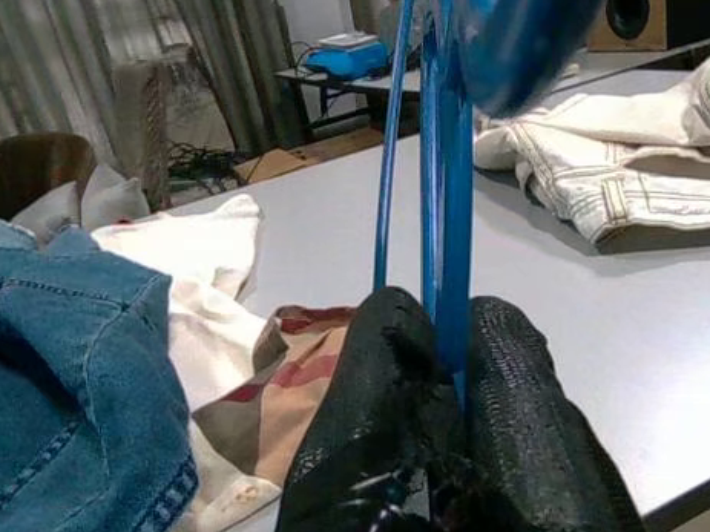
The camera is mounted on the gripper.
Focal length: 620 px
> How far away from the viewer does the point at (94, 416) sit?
Around 0.244 metres.
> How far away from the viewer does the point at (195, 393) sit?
Around 0.350 metres.
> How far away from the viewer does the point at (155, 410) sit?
Around 0.240 metres.
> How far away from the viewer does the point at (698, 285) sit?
Around 0.367 metres.
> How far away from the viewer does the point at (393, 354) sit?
Around 0.072 metres.
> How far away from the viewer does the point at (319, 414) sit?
Around 0.070 metres.
